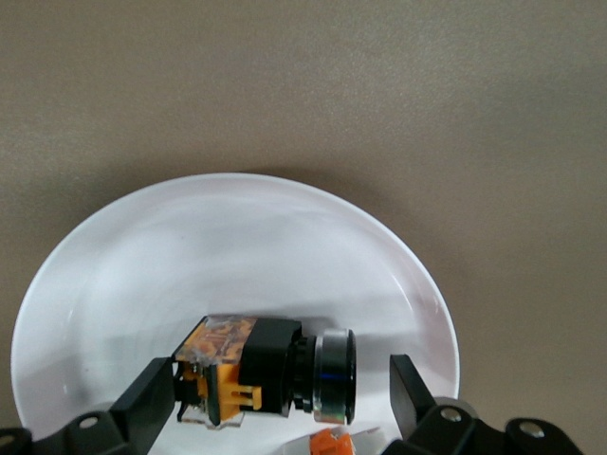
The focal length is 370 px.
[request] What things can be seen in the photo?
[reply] A white plate holding a black and orange component with a silver ring, part of another orange item at the bottom edge, and two black gripper fingers on a brownish surface.
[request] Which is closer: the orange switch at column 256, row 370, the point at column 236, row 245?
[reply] the orange switch
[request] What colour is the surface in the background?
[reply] Brownish beige
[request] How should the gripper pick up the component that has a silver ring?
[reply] Close the fingers gently around its solid body and lift it straight up, without squeezing the clear plastic parts hard.
